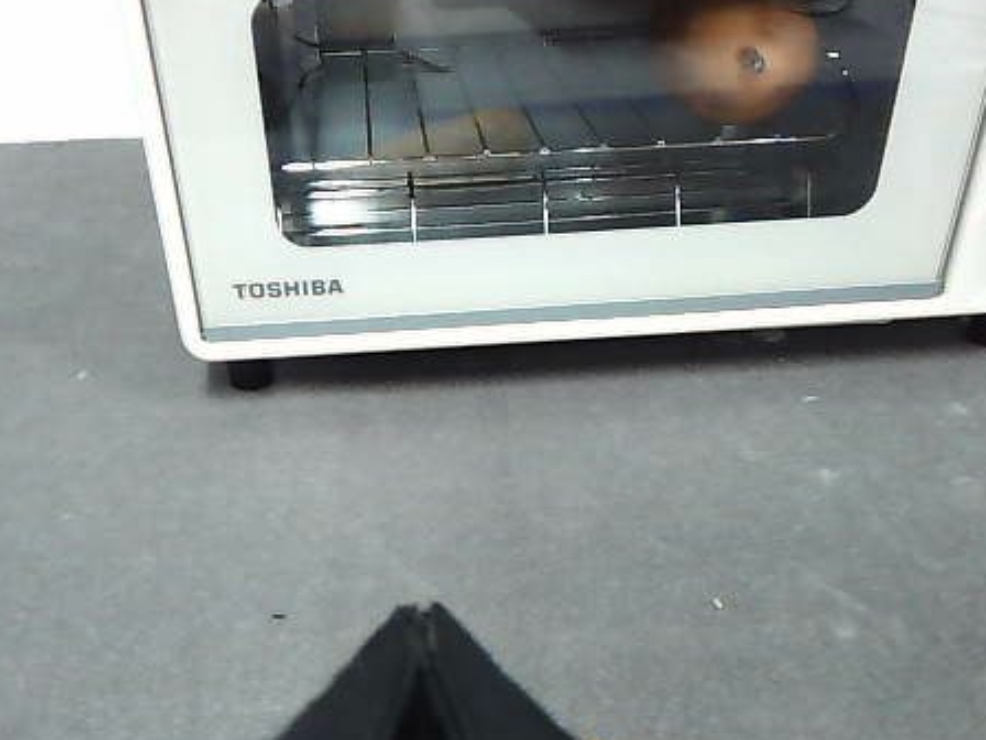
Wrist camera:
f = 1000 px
<question>Up or down relative to the camera picture to get the arm pointing at the potato seen at 745,56?</question>
<answer>up</answer>
<question>Distance from the jaw tips to the oven seen at 579,280 along the approach axis, in cm? Digits only.</question>
<answer>27.8</answer>
<question>Relative to the gripper, is the potato seen at 745,56 on the left?</question>
<answer>No.</answer>
<question>Camera view: the oven seen at 579,280 left or right of the gripper?</question>
<answer>right</answer>
<question>From the fingertips, how far forward (along the gripper axis) is the potato seen at 745,56, in cm? Digits only.</question>
<answer>26.3</answer>
